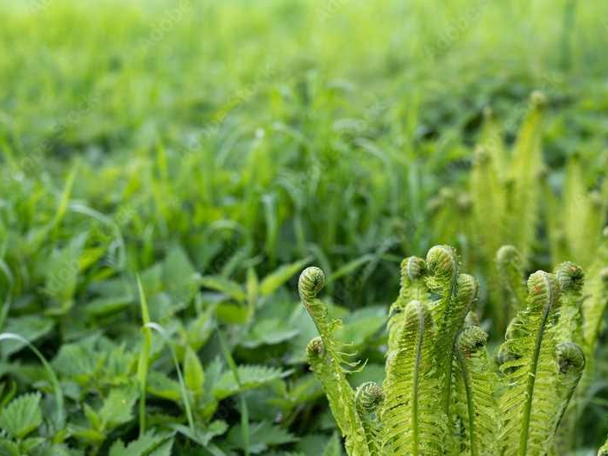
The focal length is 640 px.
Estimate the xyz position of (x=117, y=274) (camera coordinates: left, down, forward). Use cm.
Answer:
(58, 15, 198)

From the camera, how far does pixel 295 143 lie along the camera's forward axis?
255cm

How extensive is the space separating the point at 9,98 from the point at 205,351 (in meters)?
2.98

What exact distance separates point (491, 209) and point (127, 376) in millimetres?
1202

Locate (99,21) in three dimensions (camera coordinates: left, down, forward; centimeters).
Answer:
(158, -160, 488)

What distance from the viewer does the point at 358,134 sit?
2.66m

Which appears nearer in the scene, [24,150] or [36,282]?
[36,282]

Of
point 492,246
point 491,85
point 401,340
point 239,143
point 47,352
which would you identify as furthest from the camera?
point 491,85

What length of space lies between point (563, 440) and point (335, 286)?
0.83m

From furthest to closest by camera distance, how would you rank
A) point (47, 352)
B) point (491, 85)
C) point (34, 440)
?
point (491, 85) > point (47, 352) > point (34, 440)

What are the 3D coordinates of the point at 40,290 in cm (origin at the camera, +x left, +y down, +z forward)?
(71, 17, 169)

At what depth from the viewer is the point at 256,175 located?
2253 millimetres

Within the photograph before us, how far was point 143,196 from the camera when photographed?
225cm

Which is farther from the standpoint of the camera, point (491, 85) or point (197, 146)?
point (491, 85)

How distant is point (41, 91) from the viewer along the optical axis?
384 cm

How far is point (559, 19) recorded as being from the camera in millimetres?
4604

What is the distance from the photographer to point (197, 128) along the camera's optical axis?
10.9ft

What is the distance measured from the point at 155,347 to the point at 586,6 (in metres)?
4.76

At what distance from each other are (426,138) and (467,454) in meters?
2.52

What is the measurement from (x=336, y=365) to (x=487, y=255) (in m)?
1.19

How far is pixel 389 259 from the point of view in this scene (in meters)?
2.05

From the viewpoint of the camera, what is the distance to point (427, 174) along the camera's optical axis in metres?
2.56

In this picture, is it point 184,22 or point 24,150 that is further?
point 184,22
